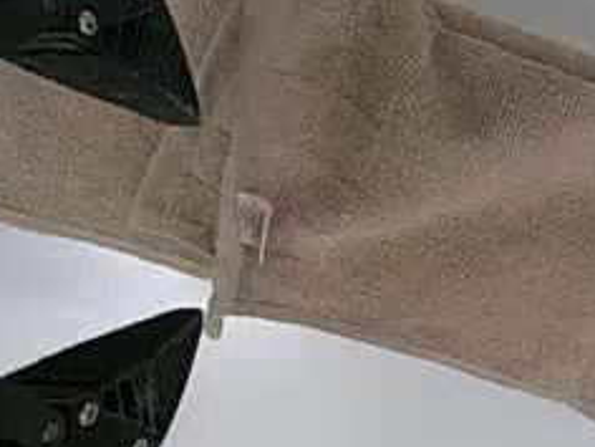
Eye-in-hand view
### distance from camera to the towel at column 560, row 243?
~24.6 cm.

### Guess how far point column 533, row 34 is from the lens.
~20.6 cm.

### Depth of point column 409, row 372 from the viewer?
~31.4 cm.

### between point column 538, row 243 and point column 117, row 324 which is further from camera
Point column 117, row 324.

